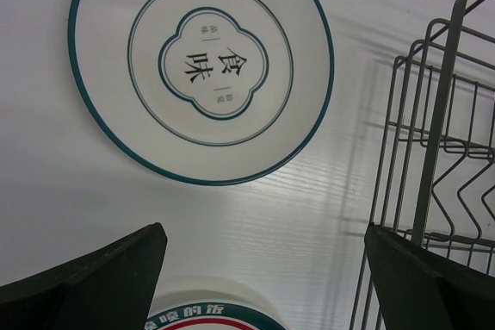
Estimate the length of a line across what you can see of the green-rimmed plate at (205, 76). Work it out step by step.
True span ≈ 19.6 cm
Opposite edges: (77, 82), (331, 82)
Span in the image = 331 - 77 = 254 px
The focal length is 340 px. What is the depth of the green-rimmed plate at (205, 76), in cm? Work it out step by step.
Depth = focal length * true span / span in the image = 340 * 19.6 / 254 = 26.2 cm
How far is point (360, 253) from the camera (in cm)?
33.2
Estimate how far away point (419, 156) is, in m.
0.34
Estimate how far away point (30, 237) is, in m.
0.24
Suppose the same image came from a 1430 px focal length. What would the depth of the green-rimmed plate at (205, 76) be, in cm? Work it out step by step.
Depth = focal length * true span / span in the image = 1430 * 19.6 / 254 = 110.3 cm
